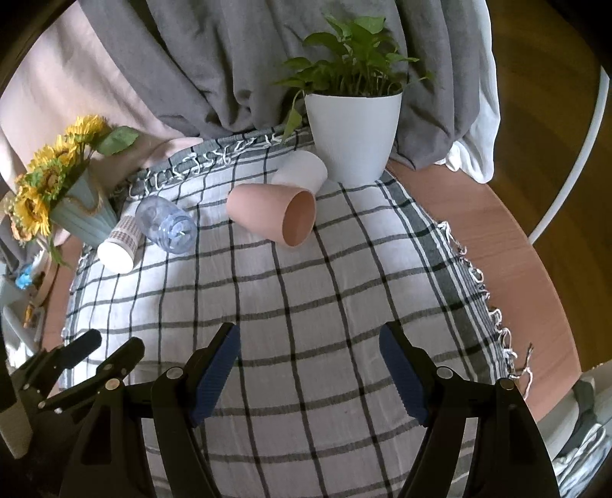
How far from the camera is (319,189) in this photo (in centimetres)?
35.4

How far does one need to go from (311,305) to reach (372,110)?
0.243 metres

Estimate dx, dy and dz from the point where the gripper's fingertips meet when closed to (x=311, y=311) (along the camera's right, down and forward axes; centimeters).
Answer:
(0.1, 1.5, 12.2)

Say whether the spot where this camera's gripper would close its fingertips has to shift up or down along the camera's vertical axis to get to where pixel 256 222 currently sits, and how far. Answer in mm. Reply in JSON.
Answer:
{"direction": "up", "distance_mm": 85}

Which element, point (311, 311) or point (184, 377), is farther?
point (311, 311)

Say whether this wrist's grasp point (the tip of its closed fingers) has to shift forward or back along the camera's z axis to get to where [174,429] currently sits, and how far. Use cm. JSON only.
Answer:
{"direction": "back", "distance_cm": 8.3}

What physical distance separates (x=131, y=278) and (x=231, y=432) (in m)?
0.284

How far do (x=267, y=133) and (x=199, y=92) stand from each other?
6.63 inches

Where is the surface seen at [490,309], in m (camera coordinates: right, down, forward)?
(0.221, 0.056, 0.221)

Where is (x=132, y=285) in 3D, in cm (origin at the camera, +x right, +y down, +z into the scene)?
(-28.2, 3.6, 29.7)

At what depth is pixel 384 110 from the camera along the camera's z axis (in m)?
0.238

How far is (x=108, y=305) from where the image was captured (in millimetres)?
280

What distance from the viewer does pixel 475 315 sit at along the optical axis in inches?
8.57

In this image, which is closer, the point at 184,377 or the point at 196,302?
the point at 184,377

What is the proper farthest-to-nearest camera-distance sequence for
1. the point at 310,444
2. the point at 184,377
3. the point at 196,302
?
the point at 196,302, the point at 310,444, the point at 184,377

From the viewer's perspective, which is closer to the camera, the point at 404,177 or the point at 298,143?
the point at 404,177

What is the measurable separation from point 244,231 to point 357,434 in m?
0.288

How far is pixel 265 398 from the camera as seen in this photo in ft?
0.668

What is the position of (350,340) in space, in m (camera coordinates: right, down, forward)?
(0.042, 0.078, 0.228)

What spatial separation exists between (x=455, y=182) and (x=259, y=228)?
348 millimetres

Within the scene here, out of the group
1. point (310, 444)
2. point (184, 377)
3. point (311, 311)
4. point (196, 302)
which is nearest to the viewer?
point (184, 377)

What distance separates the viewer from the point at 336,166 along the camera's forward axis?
0.330 meters

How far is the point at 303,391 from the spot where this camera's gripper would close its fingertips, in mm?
116

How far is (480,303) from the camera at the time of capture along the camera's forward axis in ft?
0.726

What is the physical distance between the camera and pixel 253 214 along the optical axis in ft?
0.896

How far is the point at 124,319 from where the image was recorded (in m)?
0.264

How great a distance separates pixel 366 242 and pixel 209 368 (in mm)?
250
